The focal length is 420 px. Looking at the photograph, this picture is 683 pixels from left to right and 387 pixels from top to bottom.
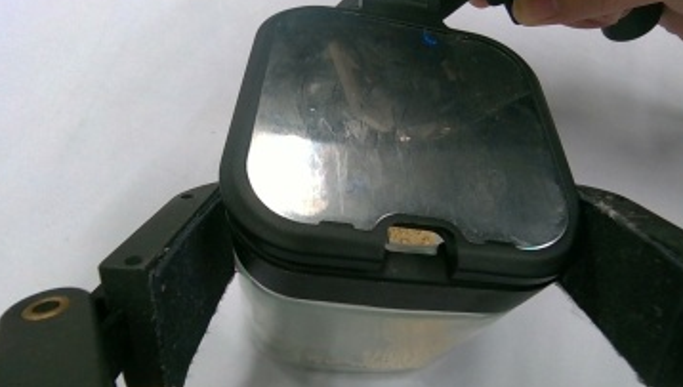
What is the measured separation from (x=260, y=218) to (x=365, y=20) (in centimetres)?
5.7

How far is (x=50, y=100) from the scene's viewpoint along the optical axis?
0.626 ft

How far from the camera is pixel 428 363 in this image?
14.1cm

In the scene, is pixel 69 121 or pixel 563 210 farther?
pixel 69 121

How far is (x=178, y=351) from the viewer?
75 millimetres

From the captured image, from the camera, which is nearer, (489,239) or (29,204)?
(489,239)

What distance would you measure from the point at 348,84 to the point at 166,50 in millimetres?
170

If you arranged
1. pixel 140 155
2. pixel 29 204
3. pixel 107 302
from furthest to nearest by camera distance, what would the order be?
pixel 140 155
pixel 29 204
pixel 107 302

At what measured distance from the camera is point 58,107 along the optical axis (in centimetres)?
18.9

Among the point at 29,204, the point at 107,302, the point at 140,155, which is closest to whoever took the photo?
the point at 107,302

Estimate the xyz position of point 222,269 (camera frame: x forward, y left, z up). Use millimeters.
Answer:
(94, 27, -17)

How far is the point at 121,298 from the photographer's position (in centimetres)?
6.6

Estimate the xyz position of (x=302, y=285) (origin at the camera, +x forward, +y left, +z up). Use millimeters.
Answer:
(73, 7, -16)

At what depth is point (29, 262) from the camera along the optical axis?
0.149 metres

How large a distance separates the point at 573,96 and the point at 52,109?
27.6cm

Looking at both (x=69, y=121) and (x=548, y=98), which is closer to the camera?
(x=69, y=121)

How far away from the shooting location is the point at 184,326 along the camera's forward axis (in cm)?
7.6

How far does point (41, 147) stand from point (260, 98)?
14.5cm

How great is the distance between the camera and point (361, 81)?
8.8cm

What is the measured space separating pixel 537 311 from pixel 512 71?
11.1cm

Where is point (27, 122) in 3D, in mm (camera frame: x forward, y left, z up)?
(182, 136, 31)

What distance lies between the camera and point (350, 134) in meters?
0.080

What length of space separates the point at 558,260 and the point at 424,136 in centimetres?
3.4
